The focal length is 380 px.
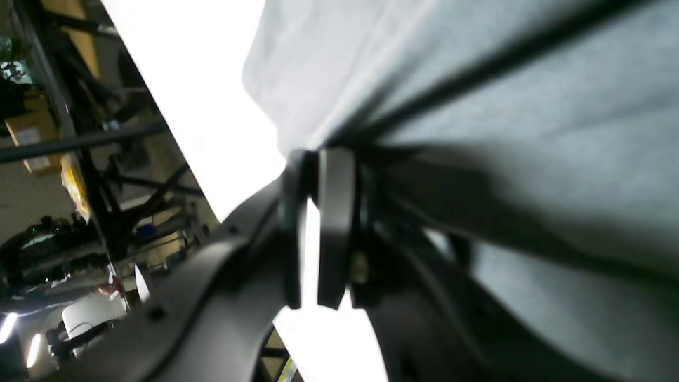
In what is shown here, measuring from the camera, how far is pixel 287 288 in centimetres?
9.9

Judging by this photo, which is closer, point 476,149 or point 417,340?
point 417,340

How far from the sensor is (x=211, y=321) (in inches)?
2.64

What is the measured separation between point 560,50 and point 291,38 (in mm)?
150

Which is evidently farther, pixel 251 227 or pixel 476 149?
pixel 476 149

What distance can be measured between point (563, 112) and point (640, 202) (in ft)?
0.108

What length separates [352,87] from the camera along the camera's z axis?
19.0cm

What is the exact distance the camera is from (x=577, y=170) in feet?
0.393

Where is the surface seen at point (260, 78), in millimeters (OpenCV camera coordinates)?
(-55, -78, 264)

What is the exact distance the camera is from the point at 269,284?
0.298 feet

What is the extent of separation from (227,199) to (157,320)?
349 millimetres

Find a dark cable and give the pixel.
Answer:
(534, 38)

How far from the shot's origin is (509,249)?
0.146 metres

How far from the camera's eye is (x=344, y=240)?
0.303 ft

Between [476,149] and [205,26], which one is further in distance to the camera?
[205,26]

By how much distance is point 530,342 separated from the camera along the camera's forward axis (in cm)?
5.9

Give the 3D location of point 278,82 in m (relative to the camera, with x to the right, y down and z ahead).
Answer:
(-0.040, -0.070, 0.246)

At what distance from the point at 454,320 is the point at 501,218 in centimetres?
9.3
